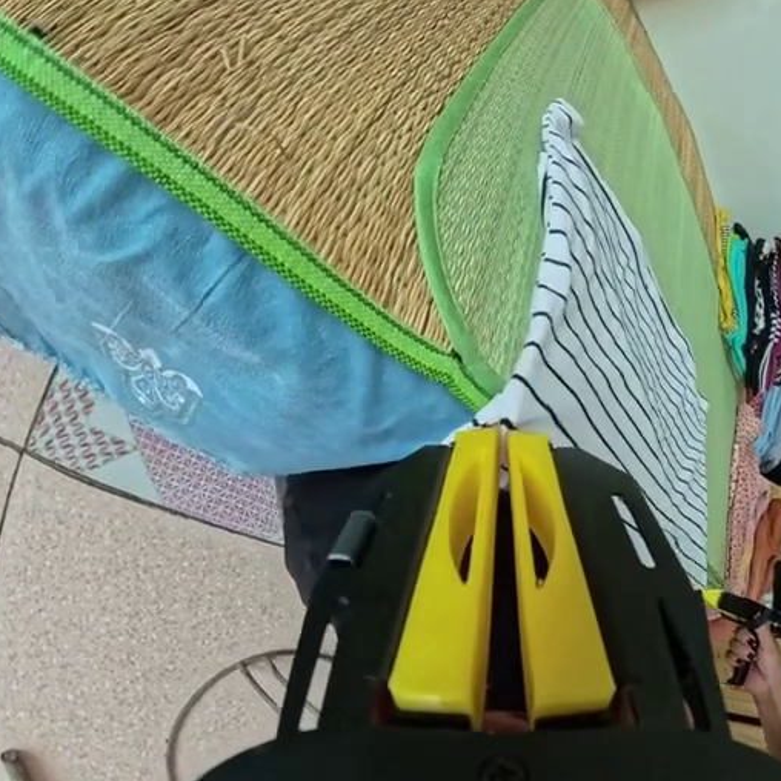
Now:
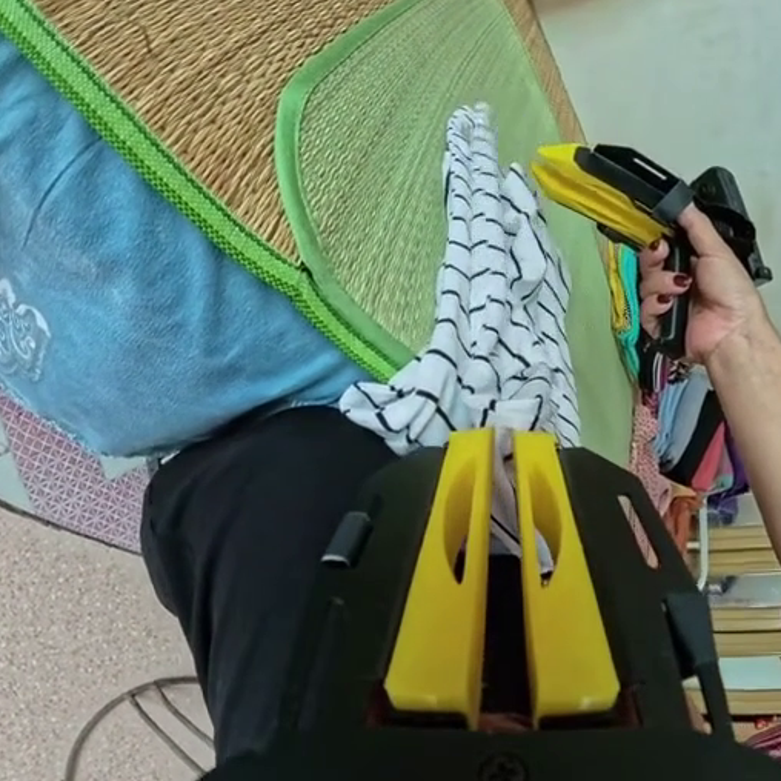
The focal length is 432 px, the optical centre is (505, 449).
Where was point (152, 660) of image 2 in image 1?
[265, 634]
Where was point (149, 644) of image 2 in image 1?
[264, 620]
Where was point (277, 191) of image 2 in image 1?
[424, 279]
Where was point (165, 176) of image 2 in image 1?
[323, 289]
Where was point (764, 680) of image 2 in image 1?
out of view
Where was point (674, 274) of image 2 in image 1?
moved
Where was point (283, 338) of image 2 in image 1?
[434, 411]
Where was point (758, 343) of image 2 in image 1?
moved
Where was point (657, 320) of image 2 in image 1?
moved
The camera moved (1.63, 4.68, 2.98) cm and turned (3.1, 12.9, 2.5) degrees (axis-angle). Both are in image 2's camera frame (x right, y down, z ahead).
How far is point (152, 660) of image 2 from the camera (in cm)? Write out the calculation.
Match in image 1: (265, 634)
Lens distortion: too large to triangulate
Estimated depth ≈ 48.2 cm
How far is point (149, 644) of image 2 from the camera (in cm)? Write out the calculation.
Match in image 1: (264, 620)
Lens distortion: too large to triangulate
Estimated depth ≈ 48.3 cm
